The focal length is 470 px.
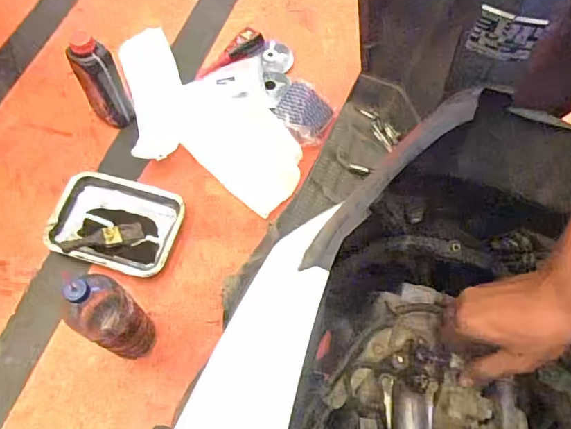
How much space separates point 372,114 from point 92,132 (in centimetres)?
69.6

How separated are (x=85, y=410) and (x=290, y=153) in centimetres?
66.6

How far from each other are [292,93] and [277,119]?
0.067 m

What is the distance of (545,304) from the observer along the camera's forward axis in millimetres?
358

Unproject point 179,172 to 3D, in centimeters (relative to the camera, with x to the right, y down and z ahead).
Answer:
(-23.4, -9.2, 102.9)

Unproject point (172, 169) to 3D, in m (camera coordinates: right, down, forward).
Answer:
(-0.246, -0.098, 1.024)

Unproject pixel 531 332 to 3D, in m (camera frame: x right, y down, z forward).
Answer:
(0.191, 0.092, 0.365)

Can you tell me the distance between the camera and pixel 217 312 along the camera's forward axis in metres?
0.945

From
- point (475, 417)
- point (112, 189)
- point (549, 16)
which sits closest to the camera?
point (475, 417)

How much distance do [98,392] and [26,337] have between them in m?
0.197

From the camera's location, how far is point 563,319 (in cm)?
35.5

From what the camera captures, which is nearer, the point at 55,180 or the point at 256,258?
the point at 256,258

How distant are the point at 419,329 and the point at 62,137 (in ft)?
3.270

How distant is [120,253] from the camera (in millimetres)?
987

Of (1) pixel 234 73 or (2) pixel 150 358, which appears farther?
(1) pixel 234 73

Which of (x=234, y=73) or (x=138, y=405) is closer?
(x=138, y=405)

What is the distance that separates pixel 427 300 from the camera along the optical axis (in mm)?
508

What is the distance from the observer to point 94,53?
3.126 feet

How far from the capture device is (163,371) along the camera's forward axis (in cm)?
90.0

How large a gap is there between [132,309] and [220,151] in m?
0.465

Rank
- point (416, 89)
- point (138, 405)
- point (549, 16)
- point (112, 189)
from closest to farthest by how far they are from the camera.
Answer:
point (549, 16) → point (416, 89) → point (138, 405) → point (112, 189)

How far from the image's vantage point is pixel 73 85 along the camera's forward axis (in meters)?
1.151

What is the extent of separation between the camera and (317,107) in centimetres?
108.6
